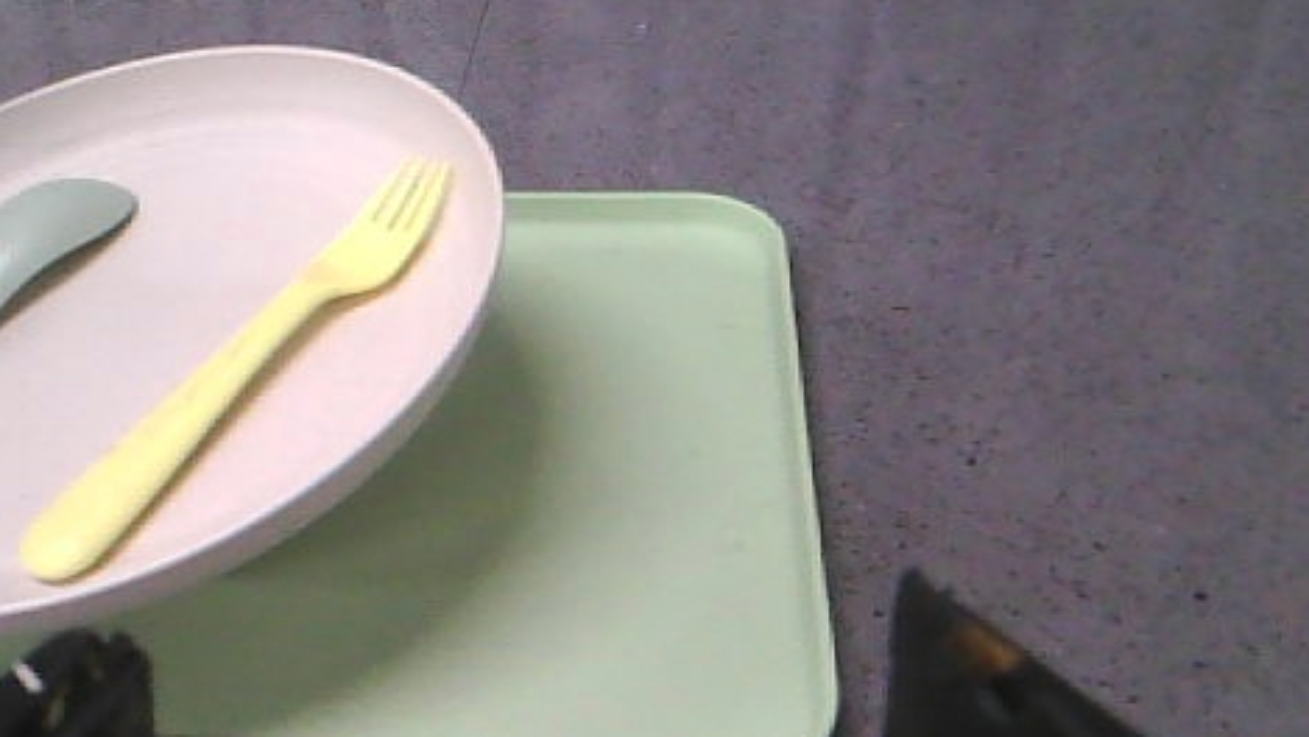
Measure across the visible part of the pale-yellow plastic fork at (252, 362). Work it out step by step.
True size ≈ 15.9 cm
Edges: (35, 573), (448, 173)
Size in pixels = √((448 - 35)² + (573 - 173)²) = 575 px
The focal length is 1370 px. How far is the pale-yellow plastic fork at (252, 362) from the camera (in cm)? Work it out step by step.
Distance = focal length × true size / size in pixels = 1370 × 15.9 / 575 = 37.9 cm
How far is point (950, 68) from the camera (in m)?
0.612
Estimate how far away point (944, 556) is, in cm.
37.5
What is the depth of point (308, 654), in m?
0.359
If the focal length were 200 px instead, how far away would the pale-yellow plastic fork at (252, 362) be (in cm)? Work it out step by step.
Distance = focal length × true size / size in pixels = 200 × 15.9 / 575 = 5.5 cm
